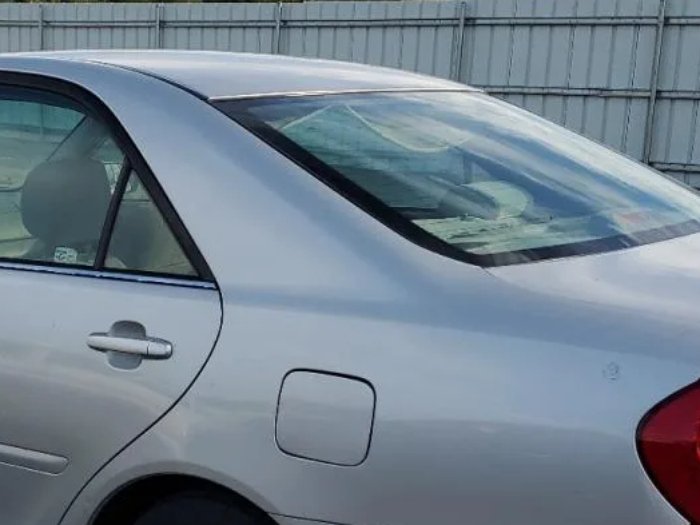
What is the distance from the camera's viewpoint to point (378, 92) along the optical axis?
141 inches

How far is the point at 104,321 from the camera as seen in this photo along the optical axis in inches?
117

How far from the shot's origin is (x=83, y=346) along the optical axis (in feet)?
9.73

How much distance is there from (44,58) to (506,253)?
4.81 feet

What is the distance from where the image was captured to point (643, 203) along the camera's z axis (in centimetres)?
345

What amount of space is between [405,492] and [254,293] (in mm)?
558

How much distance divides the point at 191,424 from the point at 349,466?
1.27 ft

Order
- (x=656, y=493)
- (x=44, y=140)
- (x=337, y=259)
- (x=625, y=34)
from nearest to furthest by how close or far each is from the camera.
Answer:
(x=656, y=493) < (x=337, y=259) < (x=44, y=140) < (x=625, y=34)

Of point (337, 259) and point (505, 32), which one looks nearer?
point (337, 259)

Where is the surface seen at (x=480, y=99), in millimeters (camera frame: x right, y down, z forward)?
(365, -457, 3965)

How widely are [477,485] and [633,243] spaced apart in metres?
0.85

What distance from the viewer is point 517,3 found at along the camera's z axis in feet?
66.2

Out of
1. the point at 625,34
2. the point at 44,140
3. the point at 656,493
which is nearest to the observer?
the point at 656,493

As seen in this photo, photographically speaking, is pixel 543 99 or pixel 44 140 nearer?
pixel 44 140

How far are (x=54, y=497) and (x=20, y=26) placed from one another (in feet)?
78.3

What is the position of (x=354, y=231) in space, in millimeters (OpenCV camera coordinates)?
(8, -61, 2788)

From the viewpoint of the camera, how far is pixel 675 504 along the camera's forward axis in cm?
231

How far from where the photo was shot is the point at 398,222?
2836 millimetres

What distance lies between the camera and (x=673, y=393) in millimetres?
2326

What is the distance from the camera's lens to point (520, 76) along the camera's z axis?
796 inches

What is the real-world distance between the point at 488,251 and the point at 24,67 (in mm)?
1416

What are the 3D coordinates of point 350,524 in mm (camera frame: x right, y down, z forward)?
(2, 493, 2541)

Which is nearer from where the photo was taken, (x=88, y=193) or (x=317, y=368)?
(x=317, y=368)
